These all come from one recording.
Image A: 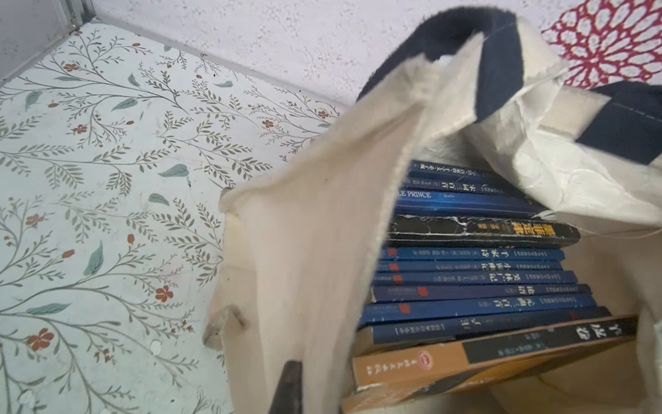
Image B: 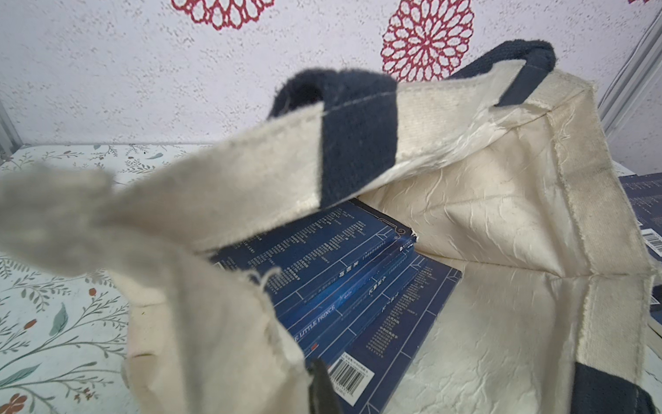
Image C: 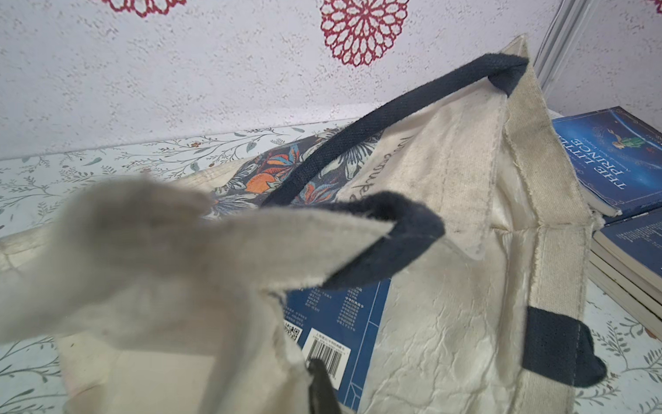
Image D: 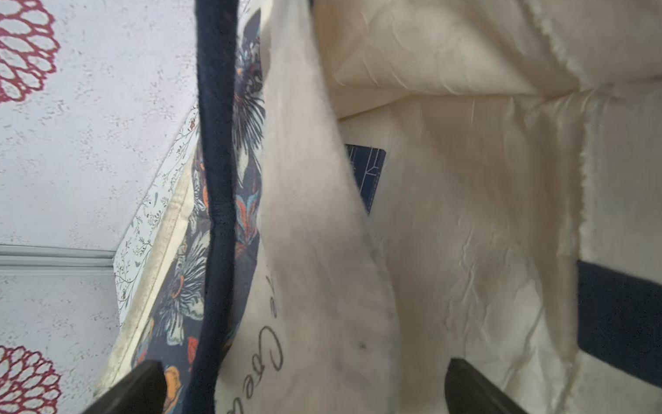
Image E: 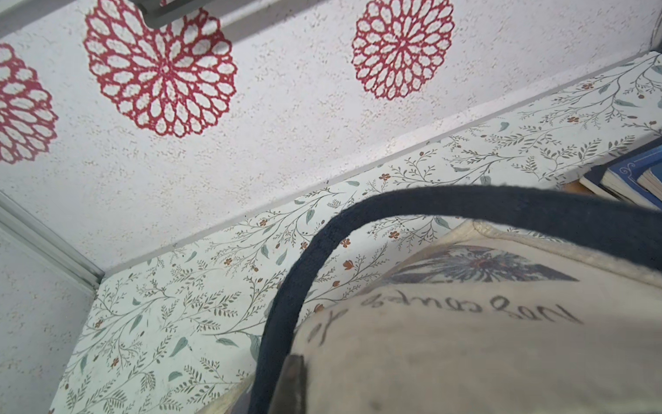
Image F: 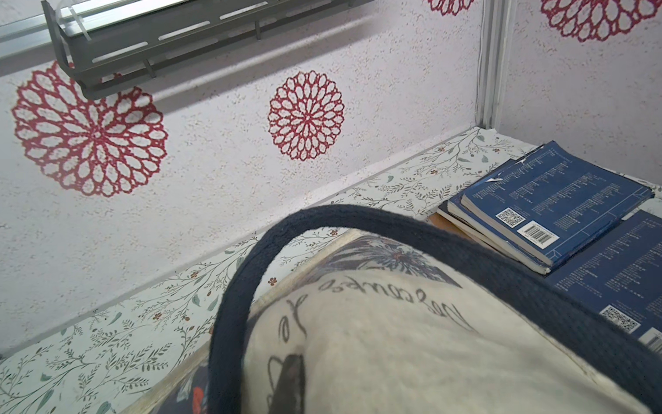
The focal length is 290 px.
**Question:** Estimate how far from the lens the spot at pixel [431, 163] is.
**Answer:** 26.7 inches.

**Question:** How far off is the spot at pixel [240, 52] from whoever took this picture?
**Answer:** 19.2 inches.

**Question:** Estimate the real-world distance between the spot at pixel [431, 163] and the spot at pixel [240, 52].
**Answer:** 17.6 inches.

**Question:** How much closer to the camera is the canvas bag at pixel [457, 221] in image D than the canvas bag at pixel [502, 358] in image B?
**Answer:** 1.7 inches.

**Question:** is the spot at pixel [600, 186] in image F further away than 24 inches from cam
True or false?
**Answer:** False.

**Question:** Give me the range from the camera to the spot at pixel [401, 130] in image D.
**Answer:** 9.0 inches.

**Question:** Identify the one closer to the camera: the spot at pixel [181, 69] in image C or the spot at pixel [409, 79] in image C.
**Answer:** The spot at pixel [181, 69] in image C.

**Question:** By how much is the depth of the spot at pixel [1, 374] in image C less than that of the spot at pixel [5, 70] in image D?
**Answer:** 5.2 inches.

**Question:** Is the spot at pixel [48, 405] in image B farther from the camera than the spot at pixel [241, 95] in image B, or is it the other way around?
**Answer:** The spot at pixel [241, 95] in image B.

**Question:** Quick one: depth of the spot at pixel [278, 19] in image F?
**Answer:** 16.2 inches.

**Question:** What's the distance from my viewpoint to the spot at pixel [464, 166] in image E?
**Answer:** 19.6 inches.

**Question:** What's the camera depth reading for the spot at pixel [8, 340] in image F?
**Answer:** 20.4 inches.

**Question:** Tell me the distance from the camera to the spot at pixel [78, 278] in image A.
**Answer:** 9.5 inches.

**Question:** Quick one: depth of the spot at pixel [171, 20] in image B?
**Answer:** 17.3 inches.

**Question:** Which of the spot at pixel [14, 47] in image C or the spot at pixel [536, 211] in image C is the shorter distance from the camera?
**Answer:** The spot at pixel [536, 211] in image C.

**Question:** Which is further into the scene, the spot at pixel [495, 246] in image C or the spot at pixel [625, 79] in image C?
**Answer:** The spot at pixel [625, 79] in image C.

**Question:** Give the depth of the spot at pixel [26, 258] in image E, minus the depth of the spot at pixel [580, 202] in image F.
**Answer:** 3.9 inches.

